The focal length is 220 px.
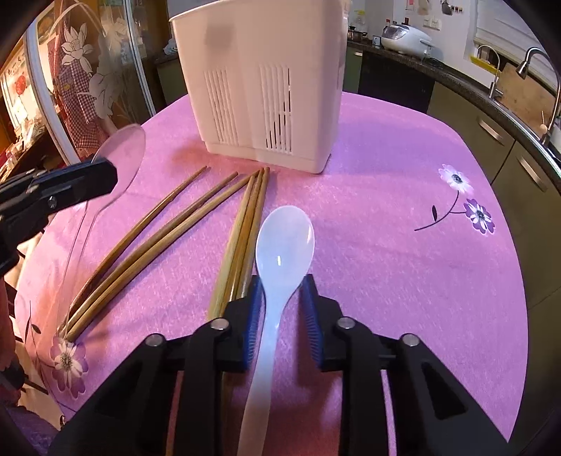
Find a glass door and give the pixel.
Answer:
(88, 70)

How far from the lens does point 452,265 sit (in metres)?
0.130

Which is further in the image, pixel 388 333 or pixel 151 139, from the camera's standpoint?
pixel 151 139

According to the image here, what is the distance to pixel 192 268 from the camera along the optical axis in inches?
5.51

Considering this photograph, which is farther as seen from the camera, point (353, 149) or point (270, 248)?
point (353, 149)

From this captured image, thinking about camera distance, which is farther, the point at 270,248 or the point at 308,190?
the point at 308,190

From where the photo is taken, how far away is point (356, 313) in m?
0.118

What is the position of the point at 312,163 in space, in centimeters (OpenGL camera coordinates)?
(3.0, 6.0, -18.2)

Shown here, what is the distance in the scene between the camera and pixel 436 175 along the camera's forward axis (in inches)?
7.64

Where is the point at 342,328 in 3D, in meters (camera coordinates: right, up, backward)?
(0.024, -0.037, -0.074)

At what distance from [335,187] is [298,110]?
0.073 m

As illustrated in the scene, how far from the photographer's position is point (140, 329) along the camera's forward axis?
0.112 meters

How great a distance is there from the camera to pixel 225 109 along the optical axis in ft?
0.542

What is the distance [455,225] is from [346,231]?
11.6 cm

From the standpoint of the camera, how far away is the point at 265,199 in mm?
176

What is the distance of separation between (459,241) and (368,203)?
0.095 meters

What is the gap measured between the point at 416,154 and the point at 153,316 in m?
0.314

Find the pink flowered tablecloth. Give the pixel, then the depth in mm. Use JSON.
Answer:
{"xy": [403, 246], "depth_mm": 144}

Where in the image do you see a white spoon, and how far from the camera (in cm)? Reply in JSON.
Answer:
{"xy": [284, 239], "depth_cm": 13.7}

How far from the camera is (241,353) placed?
68mm
